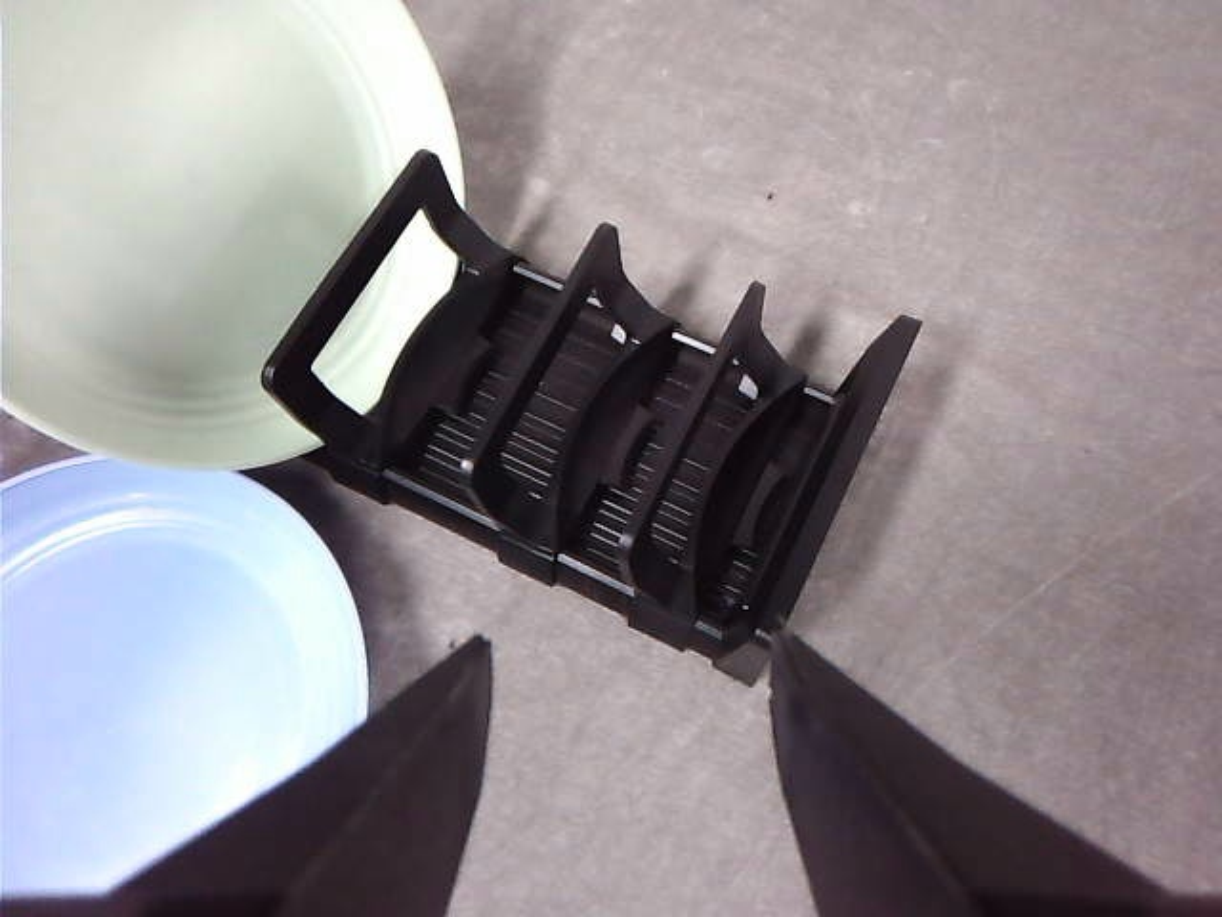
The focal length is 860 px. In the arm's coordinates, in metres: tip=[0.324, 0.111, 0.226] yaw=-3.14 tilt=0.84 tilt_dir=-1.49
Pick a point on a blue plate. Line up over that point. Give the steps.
Blue plate: pixel (184, 650)
Going straight down, the gripper lands at: (673, 796)
Gap right in the picture ≈ -0.179 m
Gap up in the picture ≈ 0.048 m
Picture right, in the arm's axes = (cos(yaw), sin(yaw)) = (cos(-3.14), sin(-3.14)) = (-1.000, -0.002)
Picture up, in the arm's axes = (-sin(yaw), cos(yaw)) = (0.002, -1.000)
Move = gap right × picture right + gap up × picture up = -0.179 × (-1.000, -0.002) + 0.048 × (0.002, -1.000) = (0.179, -0.048) m
Target = tip + move = (0.324, 0.111) + (0.179, -0.048) = (0.503, 0.063) m
Distance to move = √(0.179² + (-0.048)²) = 0.185 m
Lined up to begin with (within 0.02 m)? 0.185 ≥ 0.02, so no
